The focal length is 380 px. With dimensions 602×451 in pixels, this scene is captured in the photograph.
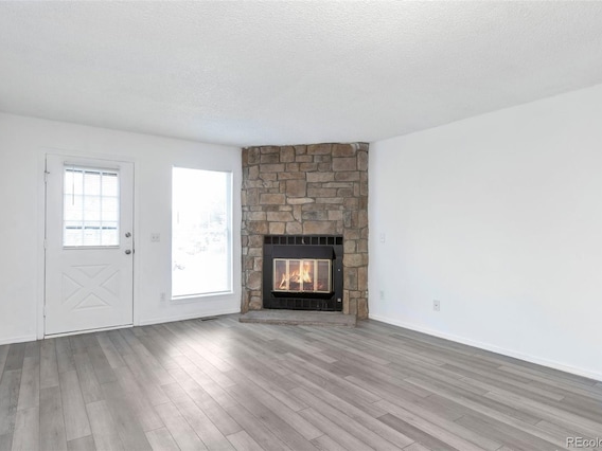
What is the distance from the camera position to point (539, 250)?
344cm

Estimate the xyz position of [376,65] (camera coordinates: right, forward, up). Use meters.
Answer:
(0.54, 2.69, 1.15)

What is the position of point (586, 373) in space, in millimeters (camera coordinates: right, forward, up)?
(2354, 3128, -1220)

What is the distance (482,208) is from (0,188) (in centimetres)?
499

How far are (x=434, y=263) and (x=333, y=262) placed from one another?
1.36m

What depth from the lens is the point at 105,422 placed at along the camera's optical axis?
2314mm

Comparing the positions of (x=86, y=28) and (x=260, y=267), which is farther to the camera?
(x=260, y=267)

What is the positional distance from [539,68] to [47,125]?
4.73 meters

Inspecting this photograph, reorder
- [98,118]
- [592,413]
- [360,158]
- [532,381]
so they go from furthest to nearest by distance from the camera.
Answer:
[360,158] → [98,118] → [532,381] → [592,413]

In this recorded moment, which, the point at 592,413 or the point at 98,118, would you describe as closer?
the point at 592,413

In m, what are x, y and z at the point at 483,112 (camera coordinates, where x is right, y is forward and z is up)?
(1.85, 3.83, 1.14)

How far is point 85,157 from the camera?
4.30 m

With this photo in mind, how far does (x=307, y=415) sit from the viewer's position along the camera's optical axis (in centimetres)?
244

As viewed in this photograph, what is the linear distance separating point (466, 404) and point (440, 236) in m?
2.08

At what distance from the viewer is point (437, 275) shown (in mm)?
4343

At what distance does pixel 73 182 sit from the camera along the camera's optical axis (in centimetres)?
426

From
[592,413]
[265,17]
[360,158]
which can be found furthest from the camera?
[360,158]

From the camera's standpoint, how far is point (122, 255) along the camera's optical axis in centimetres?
455

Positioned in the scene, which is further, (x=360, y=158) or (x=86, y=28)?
(x=360, y=158)

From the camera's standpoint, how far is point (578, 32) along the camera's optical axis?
7.51 feet

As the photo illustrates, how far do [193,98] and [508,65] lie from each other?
255cm

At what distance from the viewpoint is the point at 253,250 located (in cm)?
532

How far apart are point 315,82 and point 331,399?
7.91 ft
